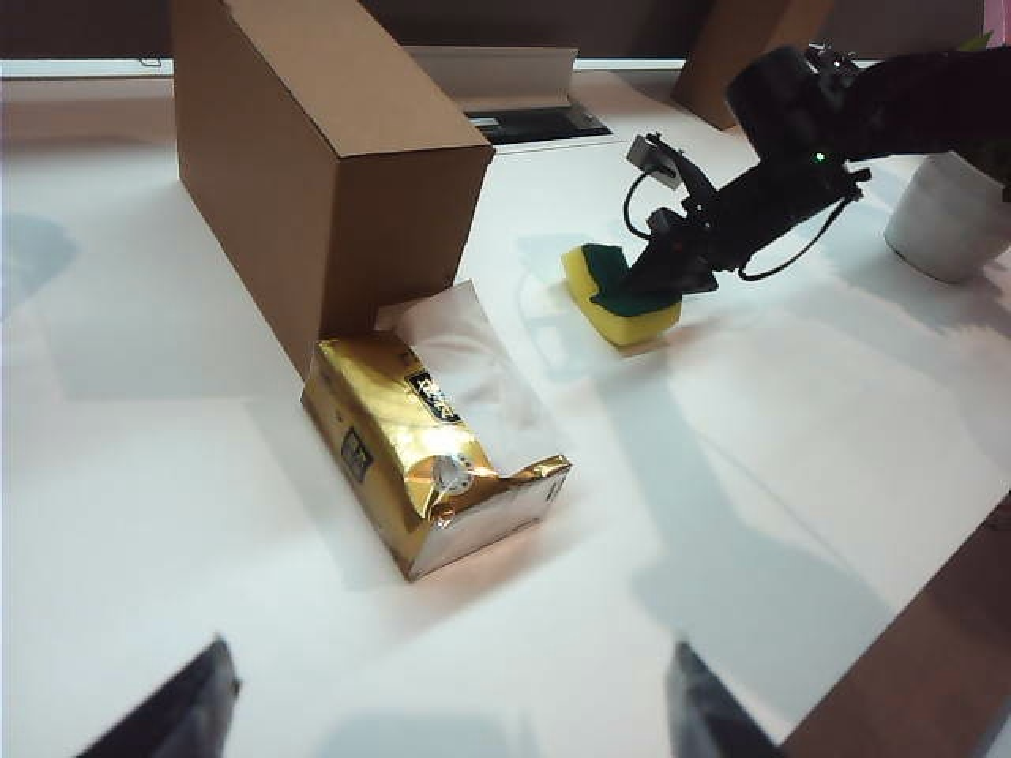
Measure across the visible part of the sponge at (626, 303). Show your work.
Actual size ≈ 10.3 cm
Opposite edges: (564, 255), (661, 331)
Size in the image = √((661 - 564)² + (331 - 255)²) = 123 px
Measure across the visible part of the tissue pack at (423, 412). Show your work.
Actual size ≈ 13.9 cm
Opposite edges: (377, 332), (496, 538)
Size in the image = √((496 - 377)² + (538 - 332)²) = 238 px
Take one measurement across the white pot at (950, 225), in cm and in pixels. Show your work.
Actual size ≈ 13.2 cm
Opposite edges: (921, 271), (985, 175)
Size in the image = √((985 - 921)² + (271 - 175)²) = 115 px
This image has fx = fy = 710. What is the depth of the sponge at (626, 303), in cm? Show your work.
Depth = focal length · actual size / size in the image = 710 · 10.3 / 123 = 59.5 cm
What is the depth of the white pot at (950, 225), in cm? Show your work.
Depth = focal length · actual size / size in the image = 710 · 13.2 / 115 = 81.5 cm
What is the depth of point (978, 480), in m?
0.622
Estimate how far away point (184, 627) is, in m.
0.339
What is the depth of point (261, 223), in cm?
44.0
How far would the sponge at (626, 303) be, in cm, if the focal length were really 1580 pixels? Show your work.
Depth = focal length · actual size / size in the image = 1580 · 10.3 / 123 = 132.3 cm
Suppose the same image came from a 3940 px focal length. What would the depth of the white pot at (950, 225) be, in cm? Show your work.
Depth = focal length · actual size / size in the image = 3940 · 13.2 / 115 = 452.2 cm
